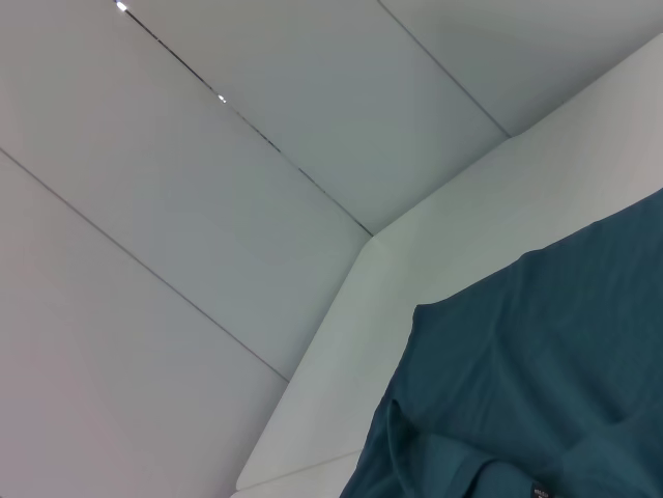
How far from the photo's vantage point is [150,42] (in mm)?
1190

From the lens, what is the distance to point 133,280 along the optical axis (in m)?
1.036

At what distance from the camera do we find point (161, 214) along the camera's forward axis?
1.104m

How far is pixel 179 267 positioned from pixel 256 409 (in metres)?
0.279

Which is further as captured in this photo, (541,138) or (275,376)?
(275,376)

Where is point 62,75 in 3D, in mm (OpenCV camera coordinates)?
(-468, -302, 1080)

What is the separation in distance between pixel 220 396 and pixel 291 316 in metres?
0.211

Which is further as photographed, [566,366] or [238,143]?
[238,143]

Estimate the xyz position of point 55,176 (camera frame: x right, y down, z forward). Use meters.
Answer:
(-0.453, -0.121, 1.020)

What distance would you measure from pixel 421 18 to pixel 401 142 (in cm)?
24.1

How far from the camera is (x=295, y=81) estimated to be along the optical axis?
1156 mm

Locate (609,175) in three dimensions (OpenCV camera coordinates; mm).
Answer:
(293, -82, 680)

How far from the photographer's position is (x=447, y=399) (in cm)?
62.3

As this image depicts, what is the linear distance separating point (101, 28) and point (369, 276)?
663 mm

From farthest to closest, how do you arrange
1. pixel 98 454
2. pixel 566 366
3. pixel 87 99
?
pixel 87 99
pixel 98 454
pixel 566 366

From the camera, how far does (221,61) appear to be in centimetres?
118.3

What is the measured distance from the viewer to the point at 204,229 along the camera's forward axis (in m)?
1.143

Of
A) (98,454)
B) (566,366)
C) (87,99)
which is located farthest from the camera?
(87,99)

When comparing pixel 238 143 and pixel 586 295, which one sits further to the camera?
pixel 238 143

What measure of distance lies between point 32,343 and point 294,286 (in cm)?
47.3

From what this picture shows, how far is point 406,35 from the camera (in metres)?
1.026

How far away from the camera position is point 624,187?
0.636 m

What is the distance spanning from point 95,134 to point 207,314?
0.363 meters
